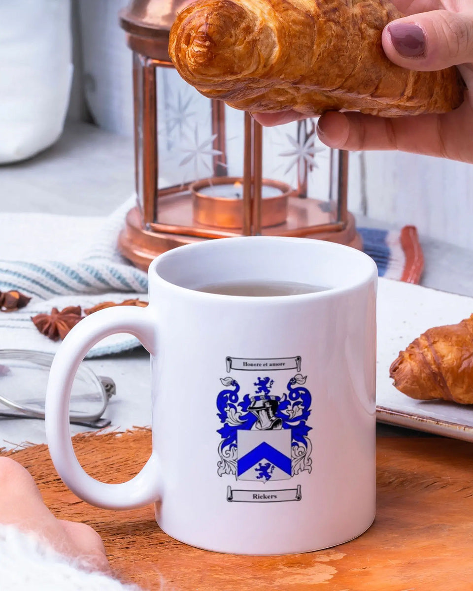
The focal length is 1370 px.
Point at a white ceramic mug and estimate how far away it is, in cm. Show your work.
Position in the image: (246, 398)
Edges: (220, 551), (272, 239)
Span in pixels = sqrt((272 - 220)**2 + (551 - 239)**2) = 316 px
True span ~ 10.0 cm
Distance from the camera = focal length * true span / span in pixels = 1370 * 10.0 / 316 = 43.4 cm
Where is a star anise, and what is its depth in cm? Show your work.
Position in the image: (113, 304)
Edges: (84, 310), (147, 301)
Span in pixels = sqrt((147 - 84)**2 + (310 - 301)**2) = 64 px
True span ~ 2.8 cm
Distance from the camera = focal length * true span / span in pixels = 1370 * 2.8 / 64 = 59.9 cm
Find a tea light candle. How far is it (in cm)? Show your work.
Position in the image: (236, 191)
Edges: (198, 190), (282, 191)
Span in pixels = sqrt((282 - 198)**2 + (191 - 190)**2) = 84 px
True span ~ 4.1 cm
Distance from the camera = focal length * true span / span in pixels = 1370 * 4.1 / 84 = 66.9 cm
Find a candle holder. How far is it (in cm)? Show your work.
Position in the image: (229, 201)
Edges: (192, 201), (286, 203)
Span in pixels = sqrt((286 - 192)**2 + (203 - 201)**2) = 94 px
True span ~ 4.5 cm
Distance from the camera = focal length * true span / span in pixels = 1370 * 4.5 / 94 = 65.6 cm
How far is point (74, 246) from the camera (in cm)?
72.0
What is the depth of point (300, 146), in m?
0.661
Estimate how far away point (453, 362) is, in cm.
48.9
